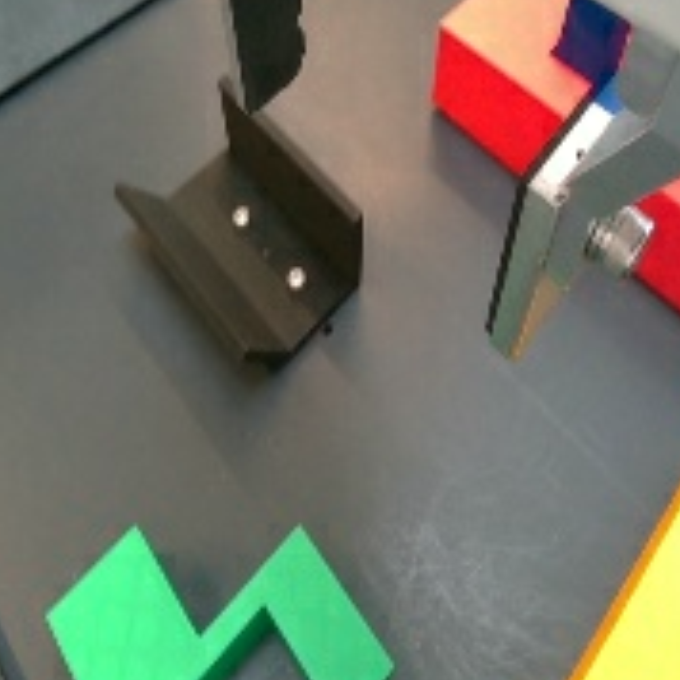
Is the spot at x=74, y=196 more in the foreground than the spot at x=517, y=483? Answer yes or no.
No.
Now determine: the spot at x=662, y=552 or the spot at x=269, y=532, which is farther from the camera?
The spot at x=269, y=532.
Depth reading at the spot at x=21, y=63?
44.0 cm.
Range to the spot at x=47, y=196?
39.3 cm.
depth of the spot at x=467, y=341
34.3 cm.
